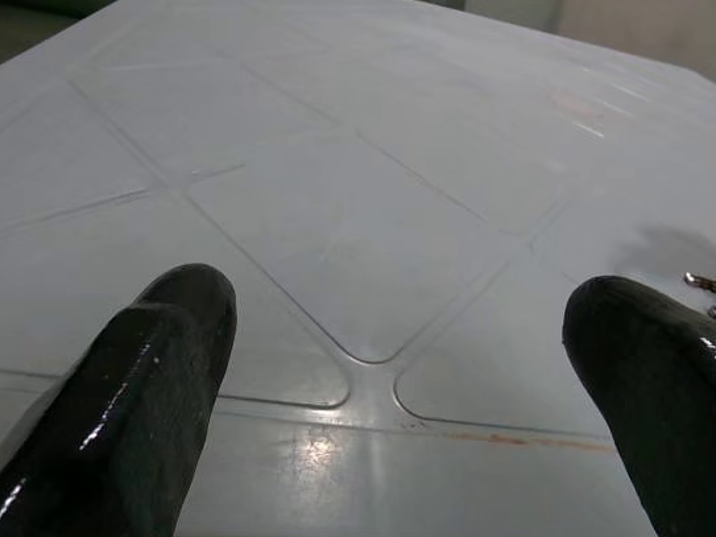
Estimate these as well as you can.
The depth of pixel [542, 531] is 4.5 inches.
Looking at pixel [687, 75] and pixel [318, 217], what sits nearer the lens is pixel [318, 217].
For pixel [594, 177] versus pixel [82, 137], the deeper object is pixel [594, 177].
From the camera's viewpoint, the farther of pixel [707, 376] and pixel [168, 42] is pixel [168, 42].
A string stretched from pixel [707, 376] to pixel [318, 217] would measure 5.9 inches.
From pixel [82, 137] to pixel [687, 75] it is 30.4 inches.
